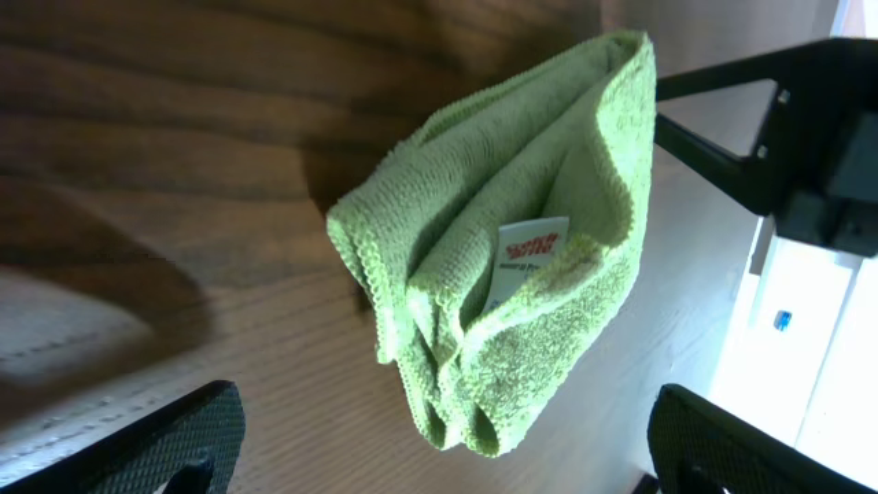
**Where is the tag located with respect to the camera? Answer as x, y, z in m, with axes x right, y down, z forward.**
[0.024, -0.002, 0.118]

